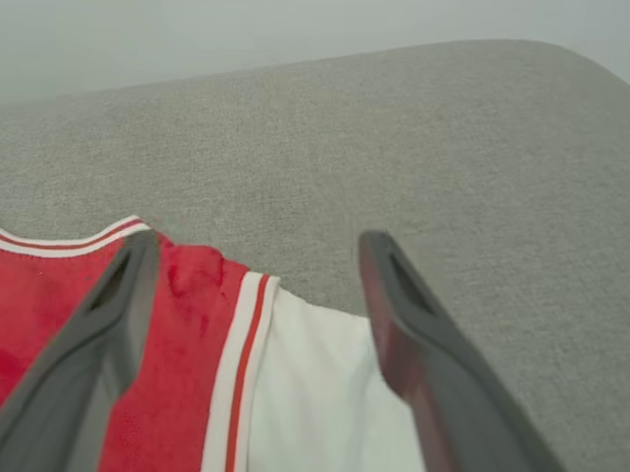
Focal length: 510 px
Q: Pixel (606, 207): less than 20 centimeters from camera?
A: Nope
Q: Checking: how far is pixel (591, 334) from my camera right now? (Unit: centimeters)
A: 23.6
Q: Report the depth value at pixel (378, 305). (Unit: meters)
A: 0.095
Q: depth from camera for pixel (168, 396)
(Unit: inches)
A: 7.9
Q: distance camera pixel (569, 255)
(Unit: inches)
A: 10.6
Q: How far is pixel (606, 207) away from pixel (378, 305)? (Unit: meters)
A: 0.250
